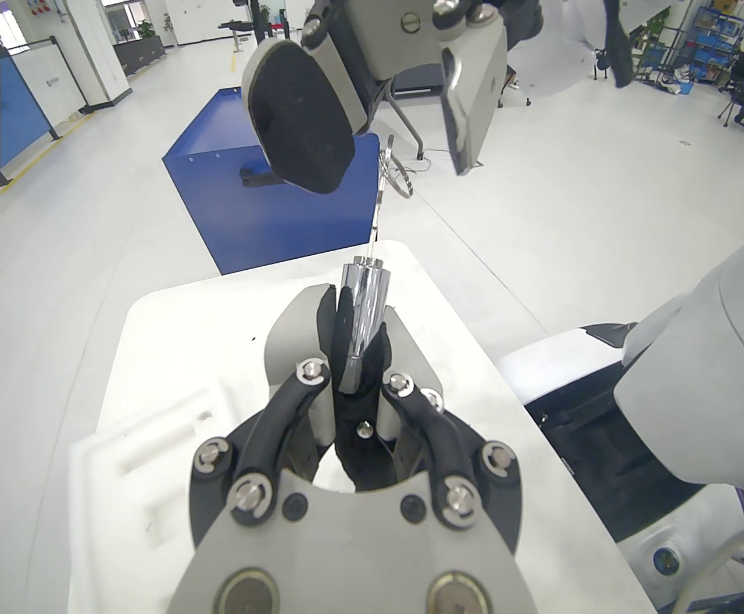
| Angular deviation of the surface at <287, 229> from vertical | 1 deg |
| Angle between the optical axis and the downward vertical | 44 deg |
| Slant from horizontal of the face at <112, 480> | 4 deg |
